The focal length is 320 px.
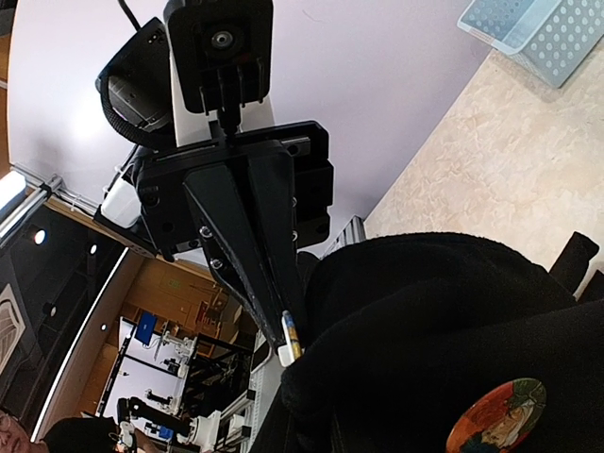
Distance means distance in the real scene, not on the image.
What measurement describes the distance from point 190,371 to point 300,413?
352.0 cm

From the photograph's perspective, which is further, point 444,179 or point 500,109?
point 444,179

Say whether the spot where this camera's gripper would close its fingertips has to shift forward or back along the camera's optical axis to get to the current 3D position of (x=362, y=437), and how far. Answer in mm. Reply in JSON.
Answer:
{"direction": "back", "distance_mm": 32}

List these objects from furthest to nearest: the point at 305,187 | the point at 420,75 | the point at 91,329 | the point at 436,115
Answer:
1. the point at 91,329
2. the point at 436,115
3. the point at 420,75
4. the point at 305,187

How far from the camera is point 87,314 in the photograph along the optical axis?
3.92 meters

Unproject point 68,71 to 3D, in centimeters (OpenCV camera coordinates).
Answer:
(-49.5, -32.6, 49.3)

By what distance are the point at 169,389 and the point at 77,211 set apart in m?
2.81

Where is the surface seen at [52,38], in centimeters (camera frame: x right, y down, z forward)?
(-52.6, -39.3, 44.4)

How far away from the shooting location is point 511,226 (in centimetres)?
30.0

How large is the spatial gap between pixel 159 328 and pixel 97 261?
197.8 centimetres

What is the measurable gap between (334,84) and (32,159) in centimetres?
77.2

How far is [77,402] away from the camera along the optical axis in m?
3.51

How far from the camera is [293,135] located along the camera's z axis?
0.530ft

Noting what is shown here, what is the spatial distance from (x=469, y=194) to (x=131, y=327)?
3641 millimetres

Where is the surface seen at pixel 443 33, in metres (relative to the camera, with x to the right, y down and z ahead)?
(0.246, -0.342, 0.462)

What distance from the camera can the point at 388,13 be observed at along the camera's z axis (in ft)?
1.48

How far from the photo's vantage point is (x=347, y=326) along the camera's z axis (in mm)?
85

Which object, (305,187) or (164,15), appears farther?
(305,187)

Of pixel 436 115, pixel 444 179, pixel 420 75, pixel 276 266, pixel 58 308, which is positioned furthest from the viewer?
pixel 58 308

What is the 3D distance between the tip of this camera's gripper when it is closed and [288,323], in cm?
2.4

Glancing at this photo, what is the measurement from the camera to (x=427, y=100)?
540 mm

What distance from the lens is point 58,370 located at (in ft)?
10.92

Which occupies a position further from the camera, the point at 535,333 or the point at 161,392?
the point at 161,392

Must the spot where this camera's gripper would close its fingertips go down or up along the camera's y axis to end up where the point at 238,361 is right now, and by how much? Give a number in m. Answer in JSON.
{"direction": "down", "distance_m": 1.499}

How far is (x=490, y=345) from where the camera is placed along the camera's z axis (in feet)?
0.27

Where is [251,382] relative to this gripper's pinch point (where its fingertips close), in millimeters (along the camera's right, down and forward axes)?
(-159, 411, 780)

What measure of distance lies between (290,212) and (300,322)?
43mm
